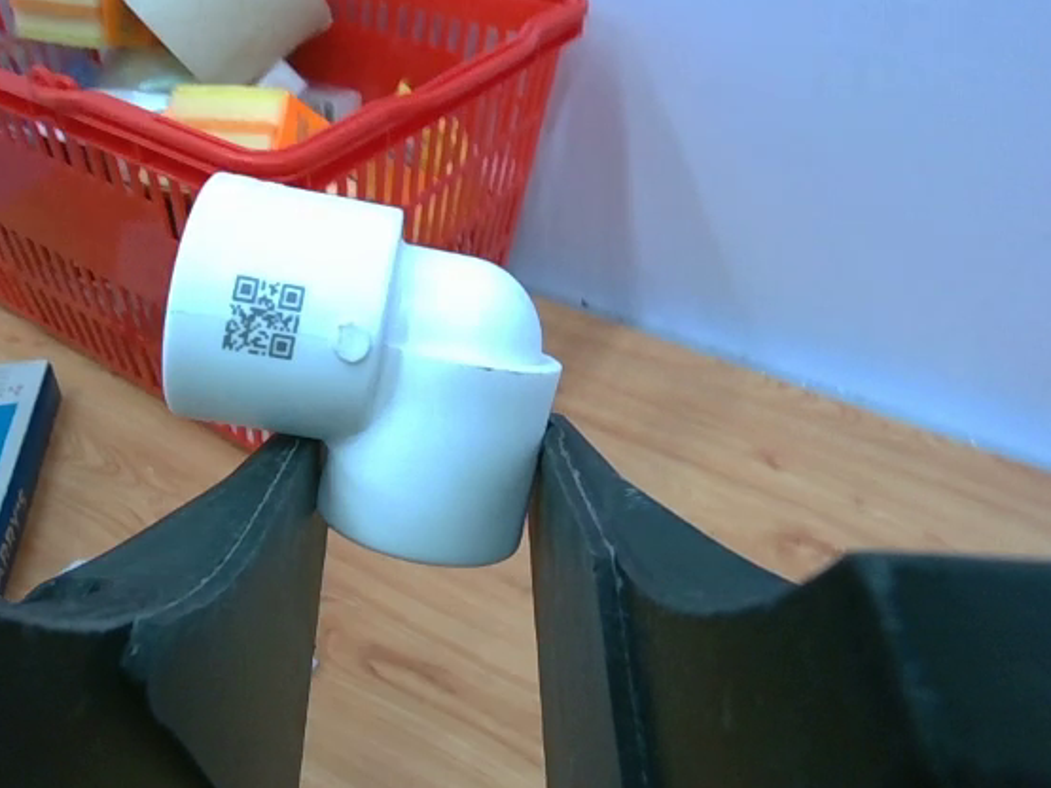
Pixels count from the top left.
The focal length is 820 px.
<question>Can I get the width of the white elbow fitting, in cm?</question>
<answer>5.5</answer>
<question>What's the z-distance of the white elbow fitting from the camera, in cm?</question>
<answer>10.6</answer>
